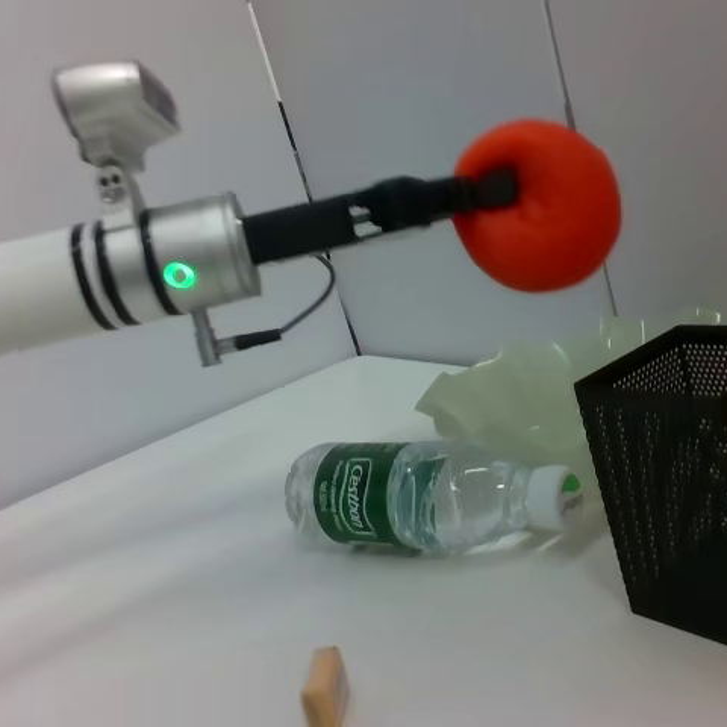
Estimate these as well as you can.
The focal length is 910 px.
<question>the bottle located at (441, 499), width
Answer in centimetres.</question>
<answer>It's about 6.0 centimetres across.</answer>
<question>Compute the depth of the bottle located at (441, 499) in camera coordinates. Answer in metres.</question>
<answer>I'd estimate 0.480 metres.</answer>
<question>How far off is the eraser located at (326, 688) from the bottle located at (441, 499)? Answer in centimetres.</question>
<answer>Just about 13.0 centimetres.</answer>
